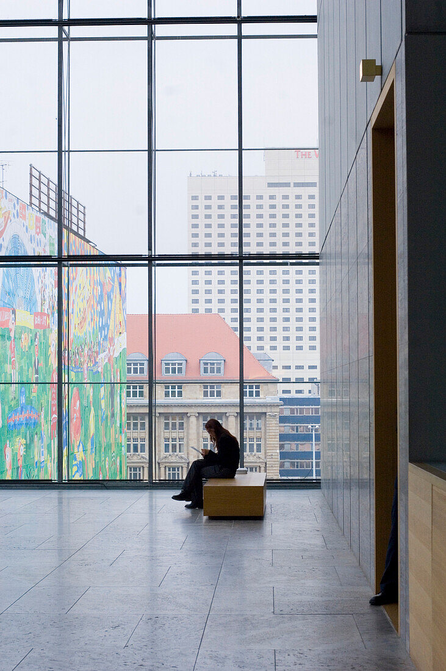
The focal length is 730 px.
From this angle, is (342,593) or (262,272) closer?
(342,593)

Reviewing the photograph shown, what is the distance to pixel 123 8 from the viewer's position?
447 inches

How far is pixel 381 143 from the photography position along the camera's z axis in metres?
5.14

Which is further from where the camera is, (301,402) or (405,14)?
(301,402)

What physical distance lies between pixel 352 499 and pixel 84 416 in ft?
18.4

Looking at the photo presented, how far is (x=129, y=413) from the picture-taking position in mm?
10938

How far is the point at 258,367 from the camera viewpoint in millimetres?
10867

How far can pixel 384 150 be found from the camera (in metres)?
5.13

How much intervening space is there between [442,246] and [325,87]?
233 inches

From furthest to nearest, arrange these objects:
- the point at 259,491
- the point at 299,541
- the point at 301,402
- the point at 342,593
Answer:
the point at 301,402, the point at 259,491, the point at 299,541, the point at 342,593

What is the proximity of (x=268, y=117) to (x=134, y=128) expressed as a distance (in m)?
2.05

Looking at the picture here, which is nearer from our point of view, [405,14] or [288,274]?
[405,14]

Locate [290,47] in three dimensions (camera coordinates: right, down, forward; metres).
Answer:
(1.03, -4.38, 11.15)

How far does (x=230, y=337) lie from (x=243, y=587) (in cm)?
595

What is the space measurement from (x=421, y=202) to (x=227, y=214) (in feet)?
24.0

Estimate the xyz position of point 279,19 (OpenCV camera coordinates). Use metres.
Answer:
(0.86, -4.76, 11.07)

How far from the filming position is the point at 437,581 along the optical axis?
3.27 metres

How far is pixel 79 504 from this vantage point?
30.0 ft

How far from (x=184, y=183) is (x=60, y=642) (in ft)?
26.4

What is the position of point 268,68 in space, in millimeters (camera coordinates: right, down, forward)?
(696, -4058, 11156)

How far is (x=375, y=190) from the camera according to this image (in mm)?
5152

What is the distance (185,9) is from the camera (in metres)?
11.3

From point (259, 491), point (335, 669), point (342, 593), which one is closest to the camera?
point (335, 669)
